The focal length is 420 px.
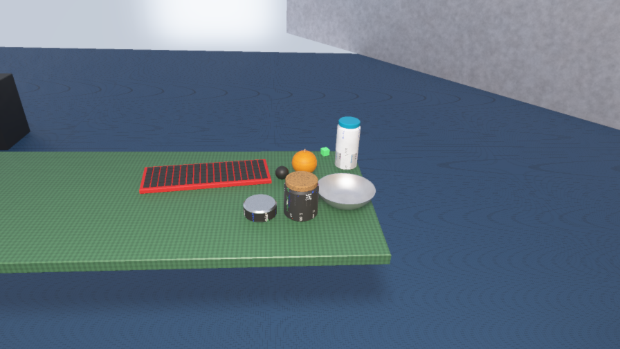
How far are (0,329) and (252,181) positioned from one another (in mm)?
1254

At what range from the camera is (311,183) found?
3.369 feet

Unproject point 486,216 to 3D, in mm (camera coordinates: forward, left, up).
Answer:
(2423, -1010, -239)

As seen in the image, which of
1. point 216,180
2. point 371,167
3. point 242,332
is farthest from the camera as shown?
point 371,167

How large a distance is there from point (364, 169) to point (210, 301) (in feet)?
4.691

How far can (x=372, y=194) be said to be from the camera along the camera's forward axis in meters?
1.126

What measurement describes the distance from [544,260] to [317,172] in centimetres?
147.4

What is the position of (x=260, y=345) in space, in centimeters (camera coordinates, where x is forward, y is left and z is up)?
(161.2, 18.8, -65.1)

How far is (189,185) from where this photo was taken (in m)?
1.171

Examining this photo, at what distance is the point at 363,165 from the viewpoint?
2.897 m

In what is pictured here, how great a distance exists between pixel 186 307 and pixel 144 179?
31.01 inches

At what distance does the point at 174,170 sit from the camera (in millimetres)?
1231

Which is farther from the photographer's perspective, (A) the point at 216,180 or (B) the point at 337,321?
(B) the point at 337,321

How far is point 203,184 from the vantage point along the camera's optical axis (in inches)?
46.33

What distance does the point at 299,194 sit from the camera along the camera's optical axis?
1.019m

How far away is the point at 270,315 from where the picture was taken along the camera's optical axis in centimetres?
174.2

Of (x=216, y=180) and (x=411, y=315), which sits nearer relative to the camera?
(x=216, y=180)
